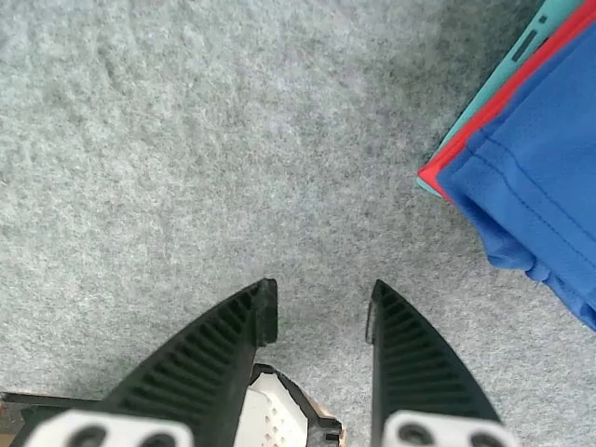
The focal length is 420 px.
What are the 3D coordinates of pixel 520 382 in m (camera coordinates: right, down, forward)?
(0.133, 0.098, 0.262)

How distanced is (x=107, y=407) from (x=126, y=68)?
151 mm

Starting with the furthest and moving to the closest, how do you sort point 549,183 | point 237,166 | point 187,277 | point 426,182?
point 187,277 > point 237,166 > point 426,182 > point 549,183

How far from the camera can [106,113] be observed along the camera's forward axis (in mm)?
192

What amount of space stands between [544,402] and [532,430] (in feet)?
0.093

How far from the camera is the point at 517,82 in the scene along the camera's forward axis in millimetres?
154

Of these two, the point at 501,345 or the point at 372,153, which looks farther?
the point at 501,345

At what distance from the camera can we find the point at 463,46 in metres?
0.172

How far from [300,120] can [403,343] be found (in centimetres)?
11.9

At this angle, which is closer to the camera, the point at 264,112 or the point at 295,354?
the point at 264,112

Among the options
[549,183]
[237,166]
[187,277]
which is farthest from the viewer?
[187,277]

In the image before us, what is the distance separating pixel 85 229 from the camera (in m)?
0.221

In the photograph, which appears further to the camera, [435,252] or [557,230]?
[435,252]

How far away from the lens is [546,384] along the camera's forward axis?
0.262 meters

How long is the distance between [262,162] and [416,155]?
0.238 feet

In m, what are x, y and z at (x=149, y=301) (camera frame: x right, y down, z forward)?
(-0.091, 0.044, 0.243)

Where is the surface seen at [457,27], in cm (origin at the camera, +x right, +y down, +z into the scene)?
(6.0, -7.9, 16.9)

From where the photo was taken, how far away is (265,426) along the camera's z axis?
0.860ft

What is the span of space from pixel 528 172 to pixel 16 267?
25.8cm

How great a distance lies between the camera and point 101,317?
250 millimetres

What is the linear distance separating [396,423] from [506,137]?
100mm

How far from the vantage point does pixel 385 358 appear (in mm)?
97

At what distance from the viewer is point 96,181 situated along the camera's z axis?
208mm
